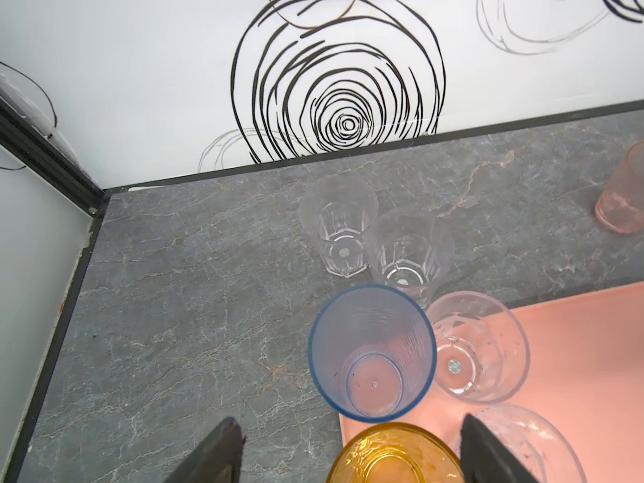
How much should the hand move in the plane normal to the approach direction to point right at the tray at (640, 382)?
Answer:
Right: 28.3 centimetres, down: 15.5 centimetres
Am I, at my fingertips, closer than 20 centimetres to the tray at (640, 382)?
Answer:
No
